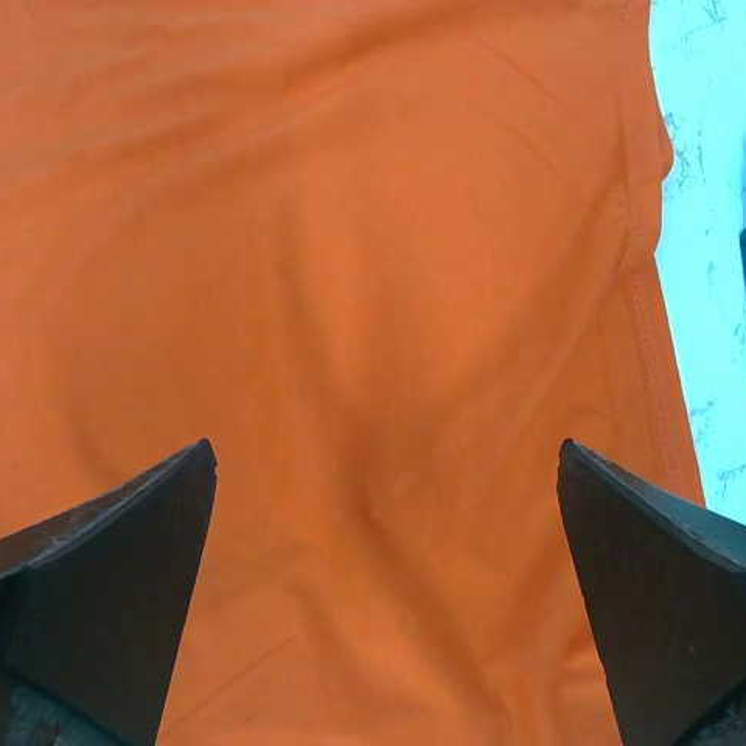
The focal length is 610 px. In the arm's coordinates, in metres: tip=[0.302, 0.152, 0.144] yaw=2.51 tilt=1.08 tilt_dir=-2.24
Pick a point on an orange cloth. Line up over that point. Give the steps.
Orange cloth: pixel (338, 240)
Spot straight below the gripper: (367, 481)
Error right in the picture ≈ -0.015 m
Error up in the picture ≈ 0.114 m
Picture right, in the arm's axes = (cos(yaw), sin(yaw)) = (cos(2.51), sin(2.51)) = (-0.807, 0.590)
Picture up, in the arm's axes = (-sin(yaw), cos(yaw)) = (-0.590, -0.807)
Move = error right × picture right + error up × picture up = -0.015 × (-0.807, 0.590) + 0.114 × (-0.590, -0.807) = (-0.055, -0.101) m
Goal = tip + move = (0.302, 0.152) + (-0.055, -0.101) = (0.247, 0.051) m
Distance to move = √((-0.055)² + (-0.101)²) = 0.115 m
Already lined up (within 0.02 m)? 0.115 ≥ 0.02, so no
